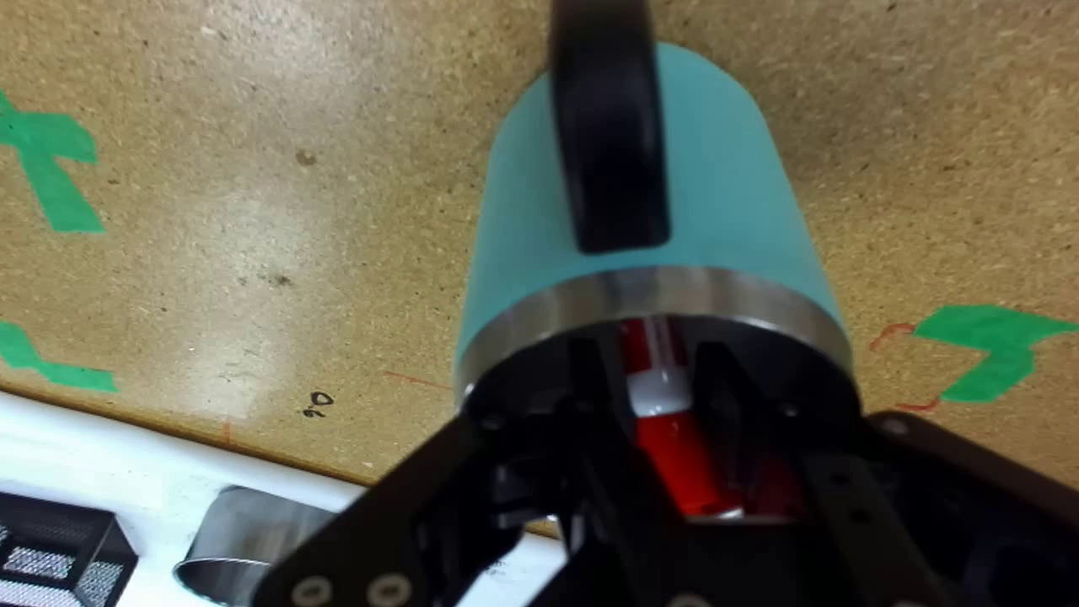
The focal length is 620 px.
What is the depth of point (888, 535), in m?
0.083
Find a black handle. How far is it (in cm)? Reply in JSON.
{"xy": [604, 81], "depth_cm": 10.4}
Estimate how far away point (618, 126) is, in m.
0.107
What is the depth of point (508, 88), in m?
0.196
